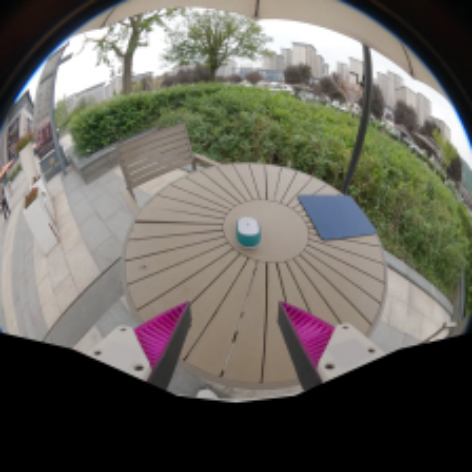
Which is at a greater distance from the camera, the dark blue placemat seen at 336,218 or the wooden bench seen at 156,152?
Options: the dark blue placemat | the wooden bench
the wooden bench

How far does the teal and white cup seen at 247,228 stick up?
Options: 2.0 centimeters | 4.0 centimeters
4.0 centimeters

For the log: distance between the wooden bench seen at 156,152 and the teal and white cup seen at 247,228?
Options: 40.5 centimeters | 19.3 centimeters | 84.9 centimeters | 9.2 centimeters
84.9 centimeters

